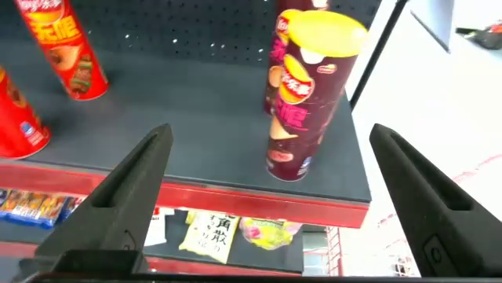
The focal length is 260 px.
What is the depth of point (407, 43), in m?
2.486
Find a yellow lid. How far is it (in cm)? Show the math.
Pixel: (326, 32)
Edge pixels: (290, 20), (361, 44)
Span in the image = √((361 - 290)² + (44 - 20)²) = 75 px
Real span ≈ 6.2 cm
Distance = focal length × real span / span in the image = 260 × 6.2 / 75 = 21.5 cm
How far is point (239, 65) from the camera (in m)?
0.545
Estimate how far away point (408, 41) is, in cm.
251.8
